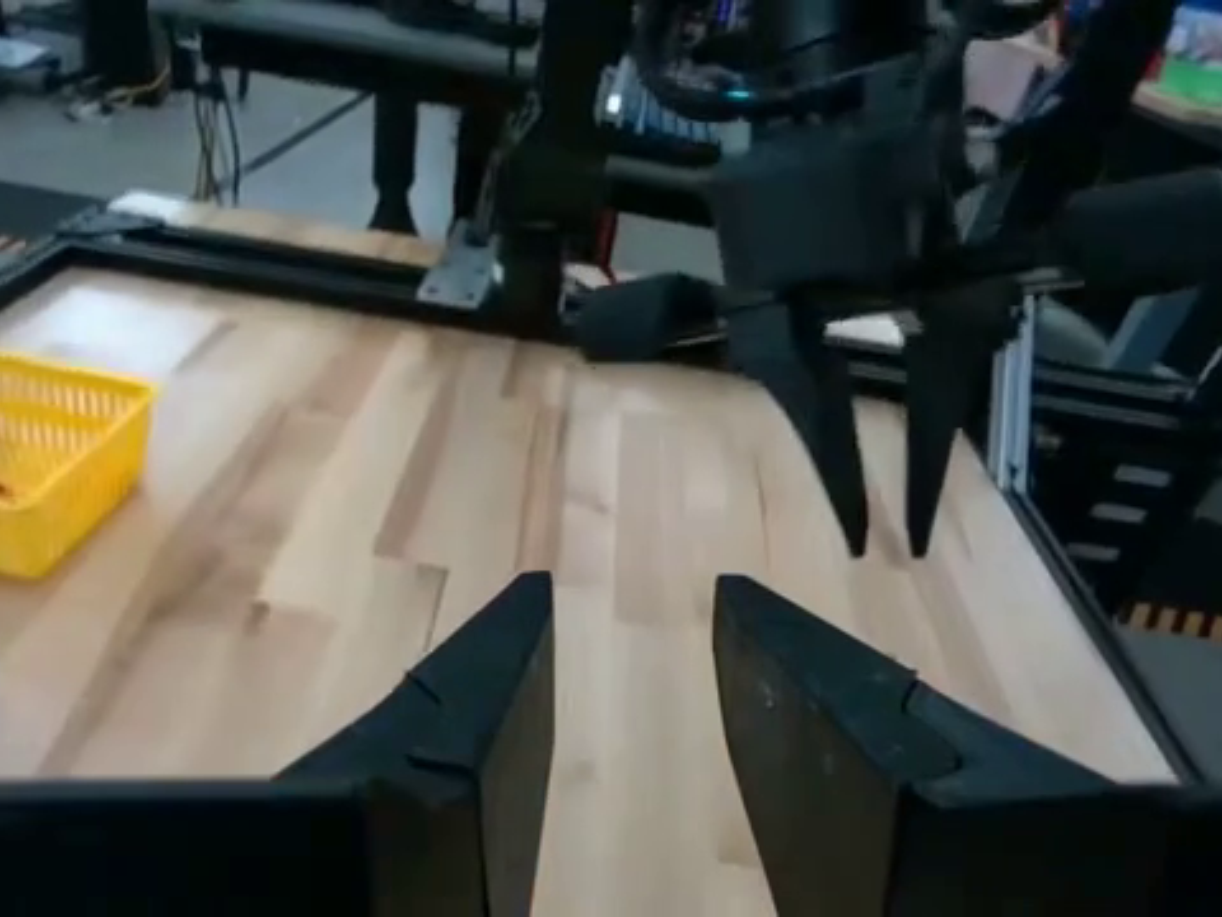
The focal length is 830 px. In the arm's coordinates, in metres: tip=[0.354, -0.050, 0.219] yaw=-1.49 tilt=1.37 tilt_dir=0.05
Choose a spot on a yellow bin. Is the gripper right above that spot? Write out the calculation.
Yellow bin: at (49, 416)
Spot straight below the gripper: below the picture
Offset right in the picture ≈ -0.263 m
Offset up in the picture ≈ 0.309 m
Picture right, in the arm's axes = (cos(yaw), sin(yaw)) = (cos(-1.49), sin(-1.49)) = (0.081, -0.997)
Picture up, in the arm's axes = (-sin(yaw), cos(yaw)) = (0.997, 0.081)
Move = offset right × picture right + offset up × picture up = -0.263 × (0.081, -0.997) + 0.309 × (0.997, 0.081) = (0.287, 0.287) m
New position = tip + move = (0.354, -0.050) + (0.287, 0.287) = (0.641, 0.237) m
Distance to move = √(0.287² + 0.287²) = 0.406 m
Lined up (within 0.02 m)? 0.406 ≥ 0.02, so no
